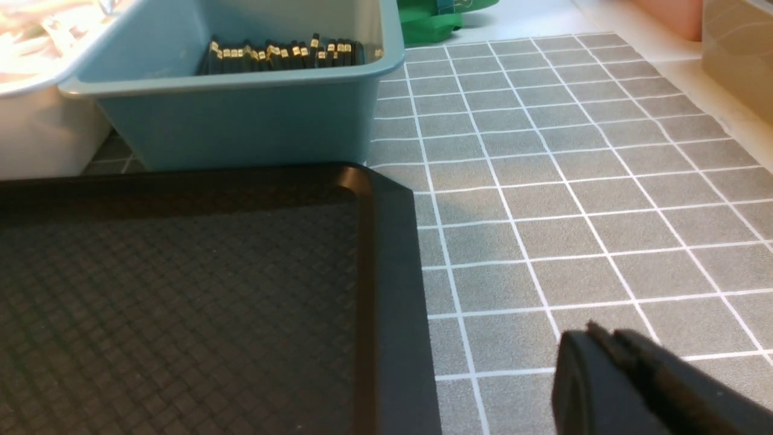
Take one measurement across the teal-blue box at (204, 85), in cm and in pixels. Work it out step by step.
Real size: about 20.2 cm
Edges: (60, 85), (377, 85)
Size in pixels = 377 - 60 = 317 px
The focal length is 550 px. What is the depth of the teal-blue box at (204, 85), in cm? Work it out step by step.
Distance = focal length * real size / size in pixels = 550 * 20.2 / 317 = 35.0 cm
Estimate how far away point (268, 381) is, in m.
0.278
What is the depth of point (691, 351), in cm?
28.9
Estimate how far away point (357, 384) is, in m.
0.273
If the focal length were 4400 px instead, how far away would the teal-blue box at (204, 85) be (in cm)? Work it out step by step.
Distance = focal length * real size / size in pixels = 4400 * 20.2 / 317 = 280.4 cm
